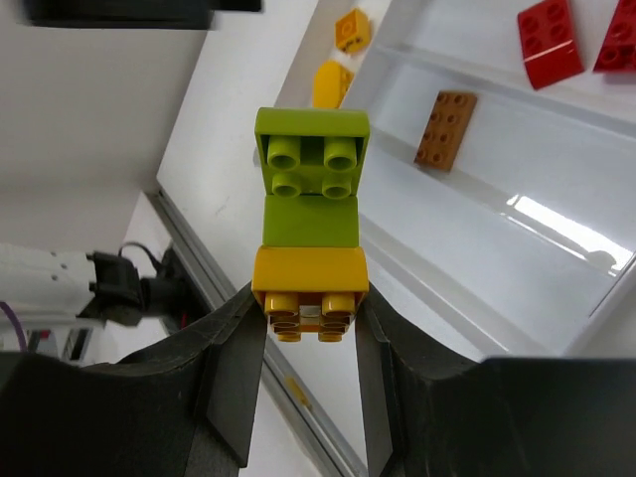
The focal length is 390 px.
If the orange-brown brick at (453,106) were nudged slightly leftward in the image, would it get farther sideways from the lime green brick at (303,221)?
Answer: No
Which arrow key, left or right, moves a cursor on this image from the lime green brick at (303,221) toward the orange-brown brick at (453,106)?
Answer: Right
